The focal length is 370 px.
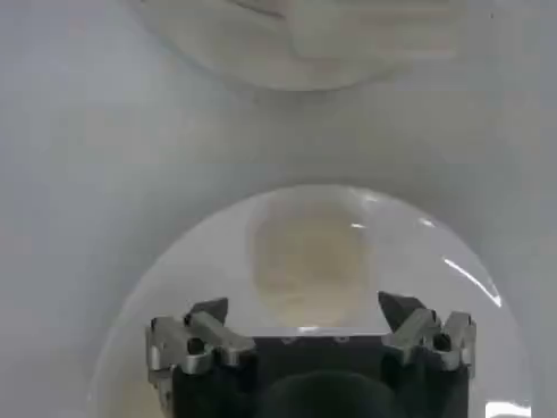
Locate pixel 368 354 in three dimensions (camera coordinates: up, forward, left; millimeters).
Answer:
(-51, 127, -31)

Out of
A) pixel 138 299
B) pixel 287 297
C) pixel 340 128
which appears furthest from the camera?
pixel 340 128

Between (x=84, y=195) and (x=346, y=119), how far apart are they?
0.21 metres

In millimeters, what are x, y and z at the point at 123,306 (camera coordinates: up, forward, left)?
(-68, 259, 108)

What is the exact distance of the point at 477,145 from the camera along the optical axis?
0.31m

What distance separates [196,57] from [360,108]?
135mm

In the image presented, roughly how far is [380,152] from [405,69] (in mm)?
77

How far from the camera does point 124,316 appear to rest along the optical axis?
0.783 ft

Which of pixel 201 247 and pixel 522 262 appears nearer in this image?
pixel 201 247

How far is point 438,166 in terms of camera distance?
304 mm

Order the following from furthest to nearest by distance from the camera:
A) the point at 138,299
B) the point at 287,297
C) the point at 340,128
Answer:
the point at 340,128 → the point at 287,297 → the point at 138,299

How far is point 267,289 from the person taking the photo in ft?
0.87

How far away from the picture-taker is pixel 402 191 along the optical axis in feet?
0.98

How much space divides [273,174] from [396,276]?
122 millimetres

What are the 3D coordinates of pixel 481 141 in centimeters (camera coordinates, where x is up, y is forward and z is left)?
(5.8, 31.2, -17.5)

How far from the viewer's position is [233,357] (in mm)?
123

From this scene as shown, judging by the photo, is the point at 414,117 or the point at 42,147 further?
the point at 414,117

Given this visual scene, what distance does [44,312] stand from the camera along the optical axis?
0.829ft

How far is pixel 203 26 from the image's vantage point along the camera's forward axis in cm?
28.6

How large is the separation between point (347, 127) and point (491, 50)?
6.19 inches

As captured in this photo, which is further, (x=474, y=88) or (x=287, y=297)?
(x=474, y=88)

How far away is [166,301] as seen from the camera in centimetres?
24.7

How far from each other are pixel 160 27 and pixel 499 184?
0.30 metres
